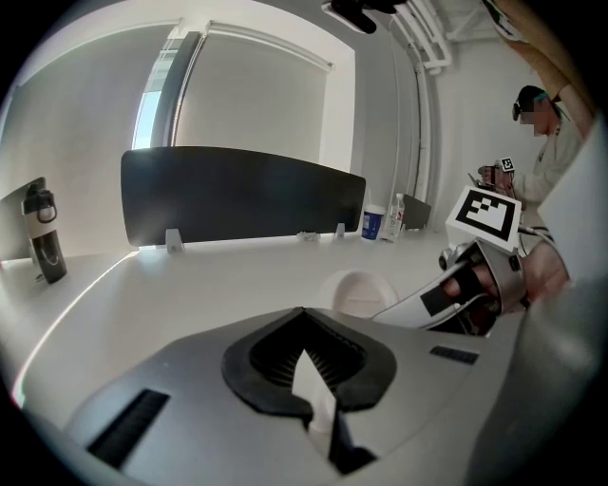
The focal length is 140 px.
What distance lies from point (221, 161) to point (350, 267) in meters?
0.398

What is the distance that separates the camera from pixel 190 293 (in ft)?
0.606

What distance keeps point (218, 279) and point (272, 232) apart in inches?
8.48

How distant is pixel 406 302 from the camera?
0.098 meters

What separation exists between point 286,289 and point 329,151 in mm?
700

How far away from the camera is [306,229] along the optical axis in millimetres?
474

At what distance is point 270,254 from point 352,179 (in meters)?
0.408

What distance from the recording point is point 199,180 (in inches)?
10.77

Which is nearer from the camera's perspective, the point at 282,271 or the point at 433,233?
the point at 282,271

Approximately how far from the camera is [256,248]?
1.234 ft

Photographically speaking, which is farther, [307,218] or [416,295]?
[307,218]

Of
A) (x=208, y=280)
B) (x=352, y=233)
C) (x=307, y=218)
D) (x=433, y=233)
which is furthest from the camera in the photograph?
(x=433, y=233)

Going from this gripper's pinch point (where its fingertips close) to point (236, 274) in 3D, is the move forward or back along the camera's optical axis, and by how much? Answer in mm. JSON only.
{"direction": "forward", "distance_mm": 145}

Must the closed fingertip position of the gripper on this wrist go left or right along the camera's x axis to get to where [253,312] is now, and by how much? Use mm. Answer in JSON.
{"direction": "left", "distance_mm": 75}

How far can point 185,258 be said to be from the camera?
272mm

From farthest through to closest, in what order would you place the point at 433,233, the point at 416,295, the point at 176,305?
the point at 433,233, the point at 176,305, the point at 416,295

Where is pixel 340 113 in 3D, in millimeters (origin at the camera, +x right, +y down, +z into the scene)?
(189, -625, 547)

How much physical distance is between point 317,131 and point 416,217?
3.159ft

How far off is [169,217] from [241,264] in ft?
0.692

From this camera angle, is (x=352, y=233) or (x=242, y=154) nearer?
(x=242, y=154)

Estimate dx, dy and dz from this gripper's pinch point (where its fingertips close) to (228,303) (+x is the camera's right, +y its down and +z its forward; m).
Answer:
(-0.116, 0.038, 0.077)

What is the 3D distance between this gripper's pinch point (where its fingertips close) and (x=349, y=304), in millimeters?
50

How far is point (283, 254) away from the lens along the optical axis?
359 mm

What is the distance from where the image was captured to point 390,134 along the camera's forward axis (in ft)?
2.305

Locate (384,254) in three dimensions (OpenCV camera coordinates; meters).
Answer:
(0.273, 0.046, 0.435)

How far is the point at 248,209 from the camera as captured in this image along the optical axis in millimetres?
357

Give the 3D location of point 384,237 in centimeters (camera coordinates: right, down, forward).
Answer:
(39.4, -1.6, 62.8)
